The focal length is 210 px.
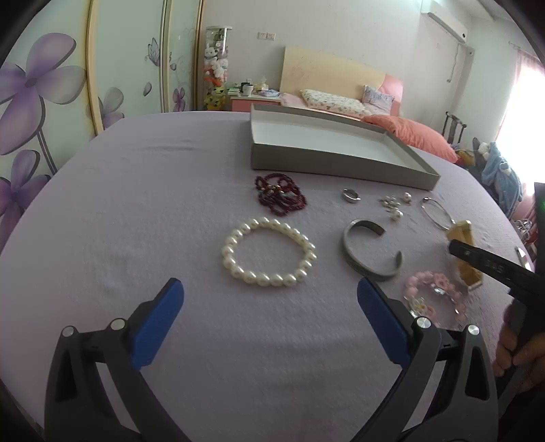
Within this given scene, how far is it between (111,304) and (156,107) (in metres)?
1.427

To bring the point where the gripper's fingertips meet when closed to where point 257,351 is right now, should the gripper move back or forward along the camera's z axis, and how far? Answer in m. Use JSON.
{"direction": "back", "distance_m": 0.019}

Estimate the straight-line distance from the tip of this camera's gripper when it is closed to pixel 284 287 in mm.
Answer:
23

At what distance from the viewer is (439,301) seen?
145 millimetres

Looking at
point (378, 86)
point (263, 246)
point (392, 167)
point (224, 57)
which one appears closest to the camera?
point (263, 246)

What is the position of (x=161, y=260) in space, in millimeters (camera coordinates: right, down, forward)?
(-87, 30, 147)

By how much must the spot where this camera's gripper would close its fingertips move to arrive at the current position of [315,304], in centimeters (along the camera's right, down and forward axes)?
(3.2, 2.4, 1.0)

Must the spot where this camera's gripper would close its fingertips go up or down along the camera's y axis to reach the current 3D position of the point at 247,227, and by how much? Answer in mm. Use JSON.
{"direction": "up", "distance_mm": 30}

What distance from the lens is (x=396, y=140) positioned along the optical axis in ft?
1.278

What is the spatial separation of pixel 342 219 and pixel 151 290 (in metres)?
0.188

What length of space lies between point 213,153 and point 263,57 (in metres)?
2.108

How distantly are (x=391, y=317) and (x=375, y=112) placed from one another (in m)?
2.317

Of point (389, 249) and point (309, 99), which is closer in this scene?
point (389, 249)

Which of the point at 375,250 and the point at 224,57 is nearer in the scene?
the point at 375,250

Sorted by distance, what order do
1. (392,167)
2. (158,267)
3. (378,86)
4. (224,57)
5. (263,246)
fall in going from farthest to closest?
(378,86), (224,57), (392,167), (263,246), (158,267)

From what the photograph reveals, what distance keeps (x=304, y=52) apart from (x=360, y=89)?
2.509 ft

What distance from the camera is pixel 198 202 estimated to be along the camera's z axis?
198 millimetres

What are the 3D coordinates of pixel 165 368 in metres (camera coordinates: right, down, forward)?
(-0.065, 0.090, 0.092)

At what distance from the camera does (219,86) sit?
5.571ft

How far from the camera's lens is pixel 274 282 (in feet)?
0.476

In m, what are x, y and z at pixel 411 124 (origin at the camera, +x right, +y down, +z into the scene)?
(1.020, -0.710, 1.147)

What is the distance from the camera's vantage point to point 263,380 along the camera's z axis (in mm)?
98

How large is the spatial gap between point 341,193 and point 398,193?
0.349ft

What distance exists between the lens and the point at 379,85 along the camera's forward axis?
5.913 ft

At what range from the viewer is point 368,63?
5.476 feet

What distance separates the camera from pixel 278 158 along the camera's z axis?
0.790 feet
